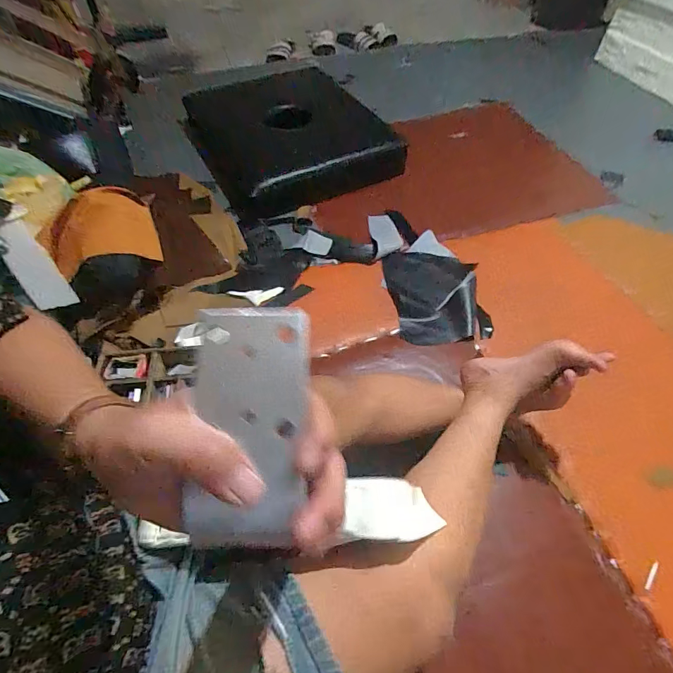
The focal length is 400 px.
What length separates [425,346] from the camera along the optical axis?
0.954 m

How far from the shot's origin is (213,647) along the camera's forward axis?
0.387m

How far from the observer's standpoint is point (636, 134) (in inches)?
63.44

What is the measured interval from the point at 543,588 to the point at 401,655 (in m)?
0.390

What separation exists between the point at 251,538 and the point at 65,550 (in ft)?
0.702

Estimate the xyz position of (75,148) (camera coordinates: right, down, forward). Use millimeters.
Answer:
(-611, -439, 943)

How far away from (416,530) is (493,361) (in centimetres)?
38.0

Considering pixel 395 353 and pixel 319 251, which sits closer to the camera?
pixel 395 353

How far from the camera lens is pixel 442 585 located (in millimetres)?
438

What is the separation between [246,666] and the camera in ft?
1.240

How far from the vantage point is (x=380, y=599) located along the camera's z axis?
0.421m

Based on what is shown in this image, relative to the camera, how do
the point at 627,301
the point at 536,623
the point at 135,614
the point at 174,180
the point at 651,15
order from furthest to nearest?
the point at 651,15 → the point at 174,180 → the point at 627,301 → the point at 536,623 → the point at 135,614

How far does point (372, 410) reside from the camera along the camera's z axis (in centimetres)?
61.4

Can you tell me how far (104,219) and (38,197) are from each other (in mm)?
131

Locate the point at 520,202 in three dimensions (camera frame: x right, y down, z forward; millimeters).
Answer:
(746, -546, 1638)

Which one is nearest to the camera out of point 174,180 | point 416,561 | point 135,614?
point 135,614

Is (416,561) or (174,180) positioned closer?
(416,561)

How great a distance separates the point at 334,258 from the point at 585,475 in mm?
760

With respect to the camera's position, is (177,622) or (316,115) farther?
(316,115)

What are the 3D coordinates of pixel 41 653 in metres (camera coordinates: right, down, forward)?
(-0.195, 0.209, 0.267)

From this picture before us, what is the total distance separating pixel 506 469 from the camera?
77.6 centimetres

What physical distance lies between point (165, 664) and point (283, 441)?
1.076 ft

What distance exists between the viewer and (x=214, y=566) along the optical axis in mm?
470
